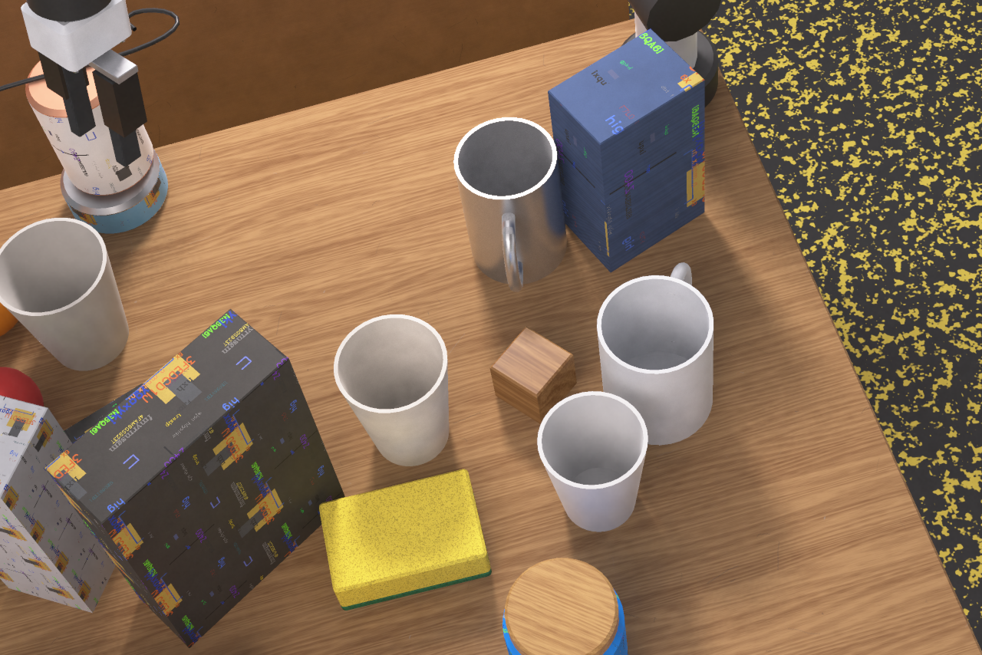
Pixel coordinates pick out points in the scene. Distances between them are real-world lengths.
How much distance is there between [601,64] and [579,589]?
15.96 inches

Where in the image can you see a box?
[630,148]

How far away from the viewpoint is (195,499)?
108.1 centimetres

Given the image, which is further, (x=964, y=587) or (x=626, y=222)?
(x=964, y=587)

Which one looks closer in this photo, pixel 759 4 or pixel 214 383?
pixel 214 383

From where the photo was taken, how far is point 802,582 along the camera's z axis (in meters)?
1.169

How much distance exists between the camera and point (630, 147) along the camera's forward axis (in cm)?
121.2

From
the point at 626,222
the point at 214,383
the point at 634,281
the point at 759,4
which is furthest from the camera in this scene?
the point at 759,4

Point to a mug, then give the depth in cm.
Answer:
(515, 219), 125.5 cm

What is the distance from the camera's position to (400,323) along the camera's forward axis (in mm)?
1203

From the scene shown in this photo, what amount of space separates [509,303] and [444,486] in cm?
18.7

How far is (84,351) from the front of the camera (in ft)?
4.262

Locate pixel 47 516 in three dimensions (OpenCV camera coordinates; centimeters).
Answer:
(-29.8, 12.7, 111.8)

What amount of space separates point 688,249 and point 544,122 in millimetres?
180

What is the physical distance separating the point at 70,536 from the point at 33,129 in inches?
28.05

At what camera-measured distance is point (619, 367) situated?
1163 mm

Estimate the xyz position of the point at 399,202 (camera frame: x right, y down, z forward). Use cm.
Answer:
(-7.6, -10.5, 138.5)

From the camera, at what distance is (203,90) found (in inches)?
69.39

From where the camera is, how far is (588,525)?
1197mm
